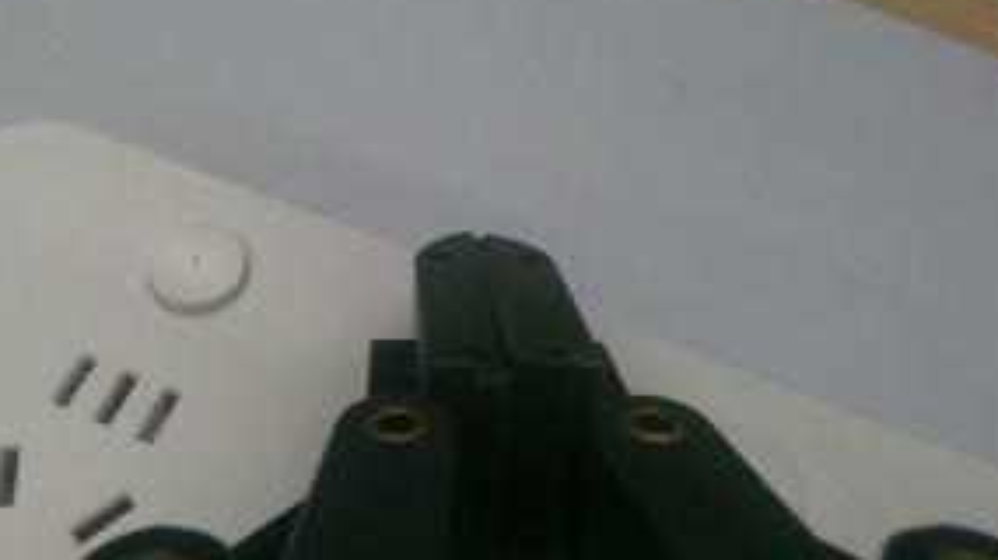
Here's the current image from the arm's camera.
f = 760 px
**The power strip at (x=64, y=376) needs to end up where the round button at (x=197, y=260) is; how far left/right, up/down and forward/back should it go by the camera's axes?**
1.5 centimeters to the right, 1.5 centimeters up, 1.0 centimeters forward

**Is the round button broader than 3.2 centimeters?
1: Yes
2: No**
2

